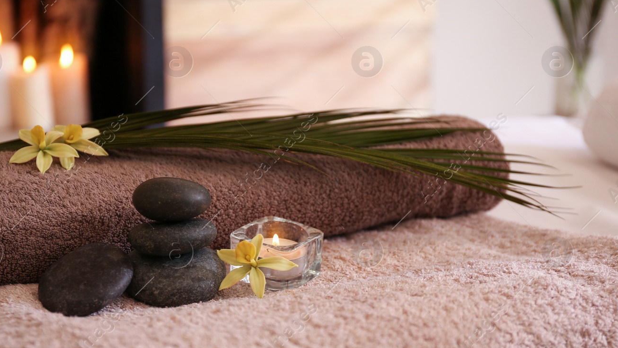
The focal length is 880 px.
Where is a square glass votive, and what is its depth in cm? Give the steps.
Location: (286, 247)
Edges: (241, 226), (319, 269)
Apparent size = √((319 − 241)² + (269 − 226)²) = 89 px
Actual size ≈ 6.1 cm
Depth = focal length × actual size / apparent size = 880 × 6.1 / 89 = 60.3 cm
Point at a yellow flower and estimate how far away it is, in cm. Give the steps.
Location: (250, 264)
Edges: (220, 258), (297, 266)
Apparent size = √((297 − 220)² + (266 − 258)²) = 77 px
Actual size ≈ 5.1 cm
Depth = focal length × actual size / apparent size = 880 × 5.1 / 77 = 58.3 cm
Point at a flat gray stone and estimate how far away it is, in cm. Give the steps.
Location: (176, 278)
Edges: (130, 283), (225, 273)
Apparent size = √((225 − 130)² + (283 − 273)²) = 96 px
Actual size ≈ 6.3 cm
Depth = focal length × actual size / apparent size = 880 × 6.3 / 96 = 57.8 cm
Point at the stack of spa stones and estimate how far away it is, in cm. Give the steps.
Location: (173, 245)
Edges: (169, 177), (177, 304)
Apparent size = √((177 − 169)² + (304 − 177)²) = 127 px
Actual size ≈ 8.4 cm
Depth = focal length × actual size / apparent size = 880 × 8.4 / 127 = 58.2 cm
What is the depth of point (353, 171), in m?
0.69
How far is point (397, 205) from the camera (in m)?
0.71
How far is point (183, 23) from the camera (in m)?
1.53
